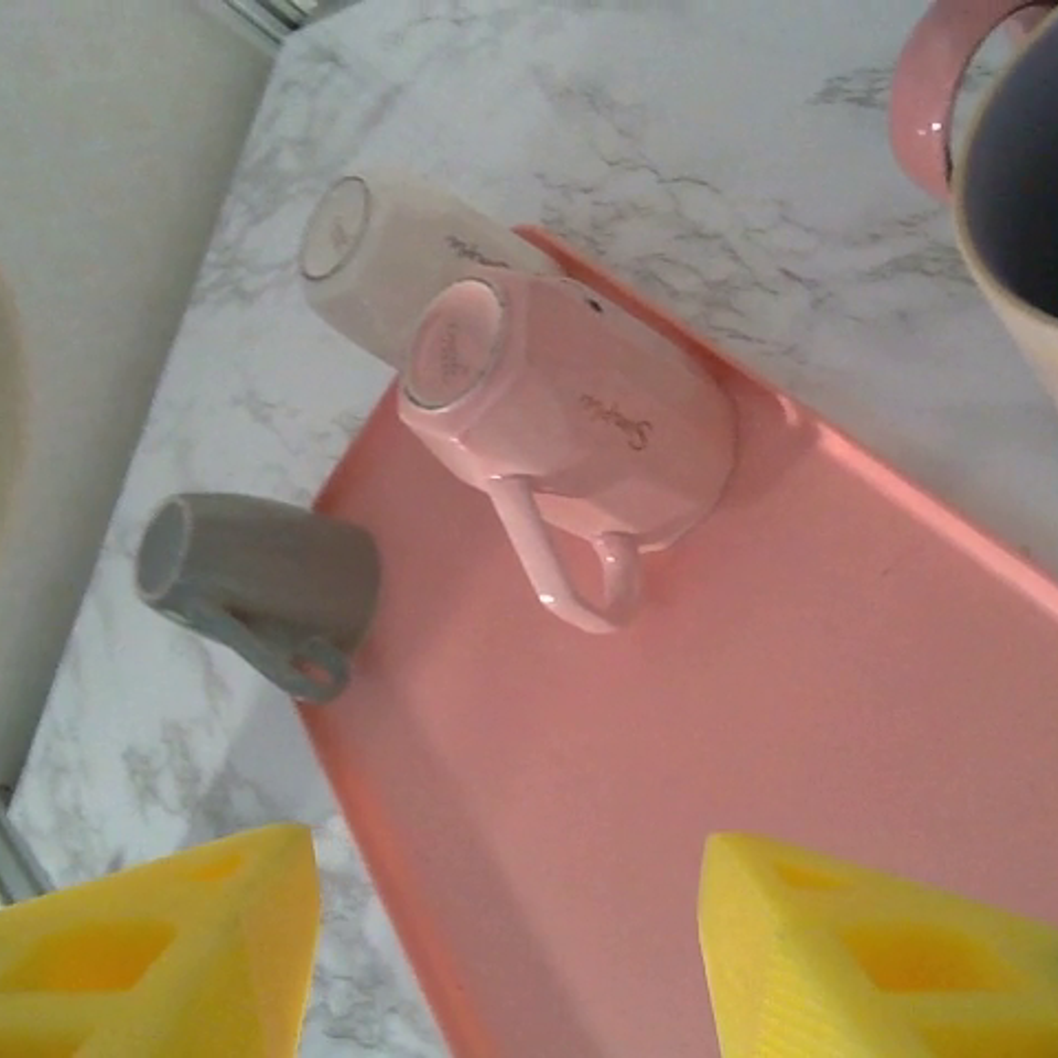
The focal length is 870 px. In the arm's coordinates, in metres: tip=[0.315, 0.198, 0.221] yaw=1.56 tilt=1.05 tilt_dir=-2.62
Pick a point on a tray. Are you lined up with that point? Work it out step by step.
Tray: at (845, 677)
Where the gripper would land if it went straight down: (1011, 896)
Offset right in the picture ≈ -0.035 m
Offset up in the picture ≈ 0.067 m
Picture right, in the arm's axes = (cos(yaw), sin(yaw)) = (cos(1.56), sin(1.56)) = (0.011, 1.000)
Picture up, in the arm's axes = (-sin(yaw), cos(yaw)) = (-1.000, 0.011)
Move = offset right × picture right + offset up × picture up = -0.035 × (0.011, 1.000) + 0.067 × (-1.000, 0.011) = (-0.067, -0.034) m
Goal = tip + move = (0.315, 0.198) + (-0.067, -0.034) = (0.248, 0.164) m
Length of the move = √((-0.067)² + (-0.034)²) = 0.075 m
Lined up (within 0.02 m)? 0.075 ≥ 0.02, so no
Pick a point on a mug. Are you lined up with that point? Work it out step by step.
Mug: at (589, 428)
Where the gripper would land if it went straight down: (1011, 896)
Offset right in the picture ≈ -0.078 m
Offset up in the picture ≈ 0.142 m
Picture right, in the arm's axes = (cos(yaw), sin(yaw)) = (cos(1.56), sin(1.56)) = (0.011, 1.000)
Picture up, in the arm's axes = (-sin(yaw), cos(yaw)) = (-1.000, 0.011)
Move = offset right × picture right + offset up × picture up = -0.078 × (0.011, 1.000) + 0.142 × (-1.000, 0.011) = (-0.143, -0.076) m
Goal = tip + move = (0.315, 0.198) + (-0.143, -0.076) = (0.172, 0.122) m
Length of the move = √((-0.143)² + (-0.076)²) = 0.162 m
Lined up (within 0.02 m)? 0.162 ≥ 0.02, so no
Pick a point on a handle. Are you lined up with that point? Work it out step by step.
Handle: at (512, 494)
Where the gripper would land if it went straight down: (1011, 896)
Offset right in the picture ≈ -0.105 m
Offset up in the picture ≈ 0.125 m
Picture right, in the arm's axes = (cos(yaw), sin(yaw)) = (cos(1.56), sin(1.56)) = (0.011, 1.000)
Picture up, in the arm's axes = (-sin(yaw), cos(yaw)) = (-1.000, 0.011)
Move = offset right × picture right + offset up × picture up = -0.105 × (0.011, 1.000) + 0.125 × (-1.000, 0.011) = (-0.126, -0.104) m
Goal = tip + move = (0.315, 0.198) + (-0.126, -0.104) = (0.189, 0.094) m
Length of the move = √((-0.126)² + (-0.104)²) = 0.163 m
Lined up (within 0.02 m)? 0.163 ≥ 0.02, so no
